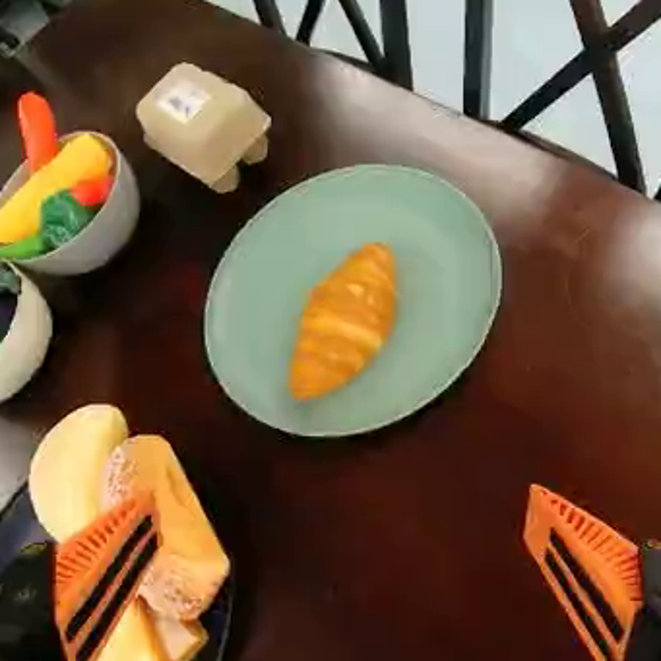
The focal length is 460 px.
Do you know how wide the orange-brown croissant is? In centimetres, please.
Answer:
6.5
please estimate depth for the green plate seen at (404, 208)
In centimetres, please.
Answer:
40.9
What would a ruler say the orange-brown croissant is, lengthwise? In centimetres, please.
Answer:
13.5
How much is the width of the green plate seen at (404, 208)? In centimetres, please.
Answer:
25.6
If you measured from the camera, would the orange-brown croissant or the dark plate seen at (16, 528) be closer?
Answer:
orange-brown croissant
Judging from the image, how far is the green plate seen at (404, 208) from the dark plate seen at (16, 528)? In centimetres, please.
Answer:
44.6
